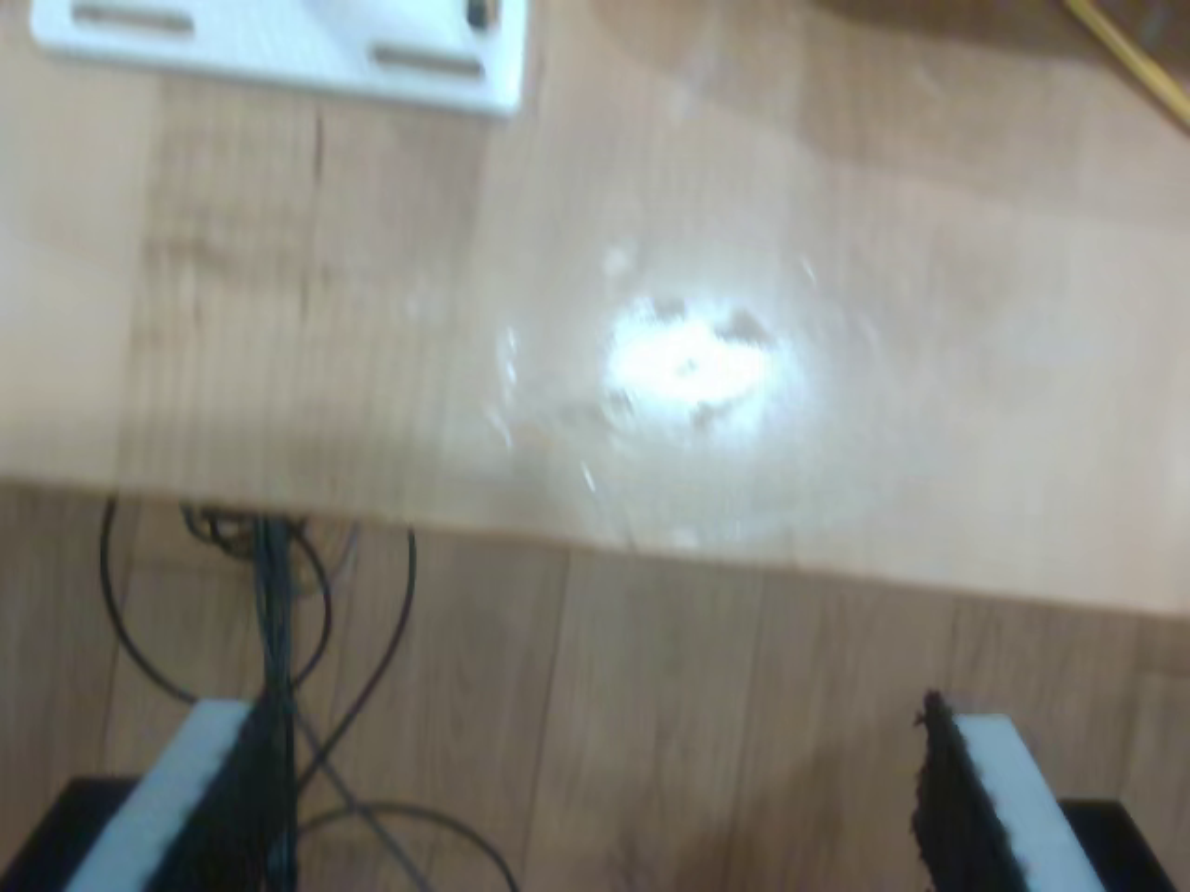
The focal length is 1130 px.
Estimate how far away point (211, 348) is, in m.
0.298
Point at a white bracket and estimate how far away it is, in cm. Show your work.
Position in the image: (296, 47)
Endpoints: (84, 58), (525, 58)
Apparent size = 525 - 84 = 441 px
Real size ≈ 11.1 cm
Distance = focal length × real size / apparent size = 1130 × 11.1 / 441 = 28.4 cm
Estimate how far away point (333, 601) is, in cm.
106.7
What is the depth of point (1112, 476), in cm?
34.7
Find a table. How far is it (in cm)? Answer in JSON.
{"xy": [744, 222], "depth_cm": 32.4}
